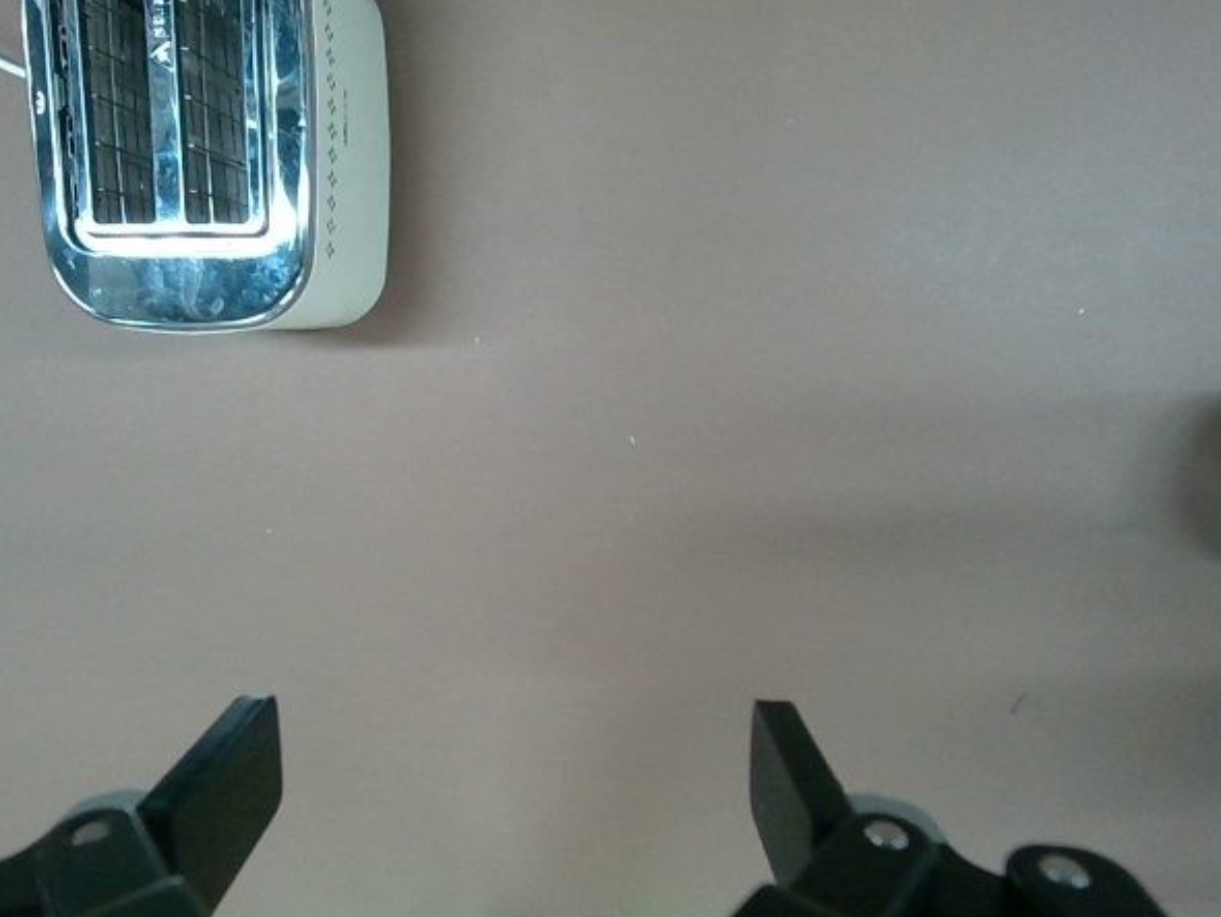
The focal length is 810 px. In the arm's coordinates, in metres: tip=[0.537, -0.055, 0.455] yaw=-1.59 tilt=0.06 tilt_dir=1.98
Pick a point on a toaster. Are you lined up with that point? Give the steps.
Toaster: pixel (207, 79)
Going straight down, the gripper lands at: (584, 459)
Gap right in the image: about -0.206 m
Gap up in the image: about 0.240 m
Image right, in the arm's axes = (cos(yaw), sin(yaw)) = (cos(-1.59), sin(-1.59)) = (-0.019, -1.000)
Image up, in the arm's axes = (-sin(yaw), cos(yaw)) = (1.000, -0.019)
Move = gap right * image right + gap up * image up = -0.206 * (-0.019, -1.000) + 0.240 * (1.000, -0.019) = (0.244, 0.201) m
New position = tip + move = (0.537, -0.055) + (0.244, 0.201) = (0.781, 0.146) m
Length of the move = sqrt(0.244^2 + 0.201^2) = 0.316 m
Lined up (within 0.02 m)? 0.316 >= 0.02, so no
